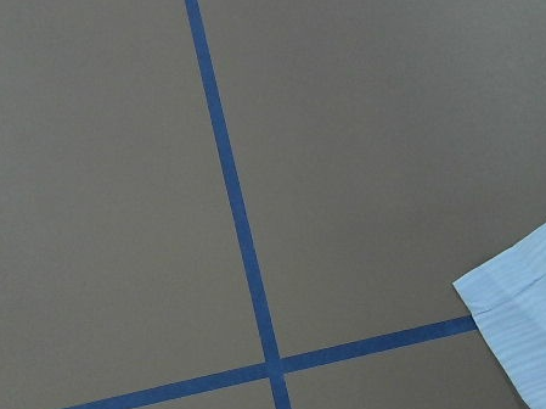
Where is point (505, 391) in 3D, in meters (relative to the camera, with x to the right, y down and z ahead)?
(0.147, 0.119, 0.359)

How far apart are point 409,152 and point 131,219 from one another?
7.97 inches

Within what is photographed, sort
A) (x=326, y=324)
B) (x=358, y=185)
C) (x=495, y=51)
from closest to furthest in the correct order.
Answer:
(x=326, y=324) → (x=358, y=185) → (x=495, y=51)

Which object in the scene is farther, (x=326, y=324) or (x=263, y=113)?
(x=263, y=113)

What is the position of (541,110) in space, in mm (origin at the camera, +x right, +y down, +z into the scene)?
(190, -66, 413)

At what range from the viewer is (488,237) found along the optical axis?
15.27 inches

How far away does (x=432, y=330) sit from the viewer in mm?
371

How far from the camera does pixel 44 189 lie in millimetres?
409

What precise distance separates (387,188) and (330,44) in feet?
0.392

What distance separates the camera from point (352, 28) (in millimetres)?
437

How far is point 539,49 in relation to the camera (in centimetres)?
42.7

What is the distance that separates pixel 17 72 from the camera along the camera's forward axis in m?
0.438

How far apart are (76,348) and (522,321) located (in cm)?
29.6

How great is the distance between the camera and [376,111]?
41.7cm

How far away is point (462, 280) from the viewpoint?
0.379 meters

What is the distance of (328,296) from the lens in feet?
1.246

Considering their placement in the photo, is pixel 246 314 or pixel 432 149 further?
pixel 432 149

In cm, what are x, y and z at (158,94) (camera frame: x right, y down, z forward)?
(-8.6, -8.3, 42.8)

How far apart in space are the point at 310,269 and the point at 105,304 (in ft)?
0.471

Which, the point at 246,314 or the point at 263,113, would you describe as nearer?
the point at 246,314

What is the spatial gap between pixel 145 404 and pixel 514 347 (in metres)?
0.243

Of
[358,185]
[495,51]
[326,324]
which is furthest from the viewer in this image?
[495,51]

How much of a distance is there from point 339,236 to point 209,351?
0.386ft
